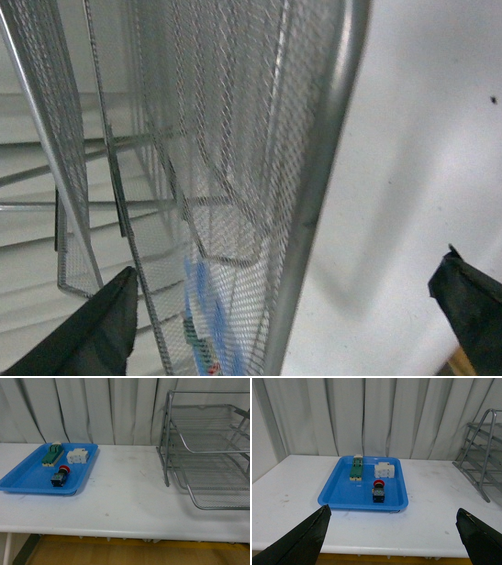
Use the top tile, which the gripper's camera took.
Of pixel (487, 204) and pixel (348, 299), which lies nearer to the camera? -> pixel (487, 204)
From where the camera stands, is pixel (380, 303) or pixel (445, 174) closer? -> pixel (445, 174)
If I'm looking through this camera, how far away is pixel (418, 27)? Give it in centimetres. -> 15.9
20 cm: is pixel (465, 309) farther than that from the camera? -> no
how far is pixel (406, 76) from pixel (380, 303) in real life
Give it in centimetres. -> 12.9
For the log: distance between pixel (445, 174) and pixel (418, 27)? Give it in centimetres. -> 6.6
